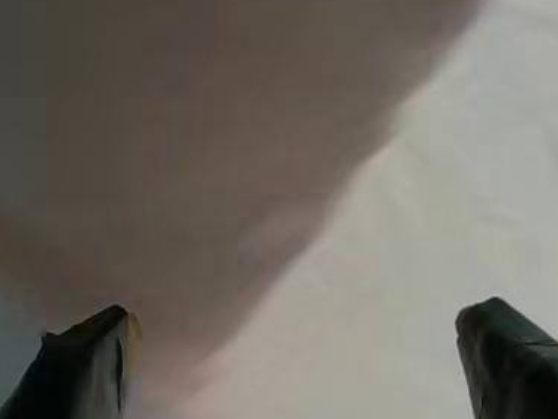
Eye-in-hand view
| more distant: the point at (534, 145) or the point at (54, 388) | The point at (534, 145) |
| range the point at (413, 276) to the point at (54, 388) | 318 mm |
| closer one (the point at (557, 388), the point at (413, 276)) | The point at (557, 388) |
